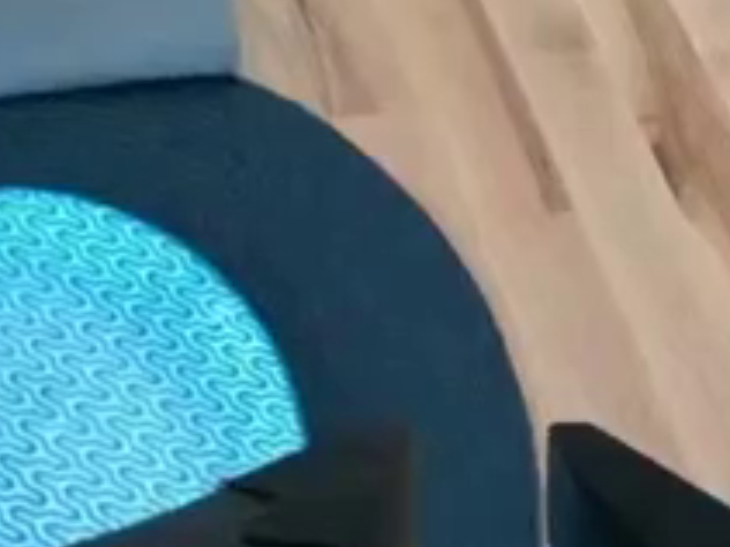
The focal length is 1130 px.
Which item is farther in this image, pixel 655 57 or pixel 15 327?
pixel 655 57

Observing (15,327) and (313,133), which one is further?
(313,133)

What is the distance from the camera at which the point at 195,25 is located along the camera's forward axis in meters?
0.473

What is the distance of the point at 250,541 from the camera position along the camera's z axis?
0.237 feet

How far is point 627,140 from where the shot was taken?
48.2cm

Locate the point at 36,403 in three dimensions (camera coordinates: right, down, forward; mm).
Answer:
(-109, 43, 376)

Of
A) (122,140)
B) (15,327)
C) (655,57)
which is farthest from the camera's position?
(655,57)

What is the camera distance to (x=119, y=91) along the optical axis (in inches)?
17.99

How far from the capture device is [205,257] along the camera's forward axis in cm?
42.3

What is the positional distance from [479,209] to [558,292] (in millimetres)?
47

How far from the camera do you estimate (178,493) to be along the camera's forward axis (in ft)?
1.200

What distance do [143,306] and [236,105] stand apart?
0.346 ft

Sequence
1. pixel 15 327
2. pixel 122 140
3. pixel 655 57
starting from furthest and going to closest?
pixel 655 57
pixel 122 140
pixel 15 327

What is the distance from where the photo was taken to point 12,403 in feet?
1.230

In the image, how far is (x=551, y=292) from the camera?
1.452ft

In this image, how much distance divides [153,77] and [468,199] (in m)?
0.136

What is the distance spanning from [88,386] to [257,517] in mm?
316

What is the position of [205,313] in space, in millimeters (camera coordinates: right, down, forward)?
(-55, 14, 396)

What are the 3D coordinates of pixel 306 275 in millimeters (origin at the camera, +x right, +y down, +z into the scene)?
(-22, 1, 426)

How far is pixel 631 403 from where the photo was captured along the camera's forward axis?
424mm

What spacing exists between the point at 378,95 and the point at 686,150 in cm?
13.4

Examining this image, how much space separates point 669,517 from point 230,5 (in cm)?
42.7
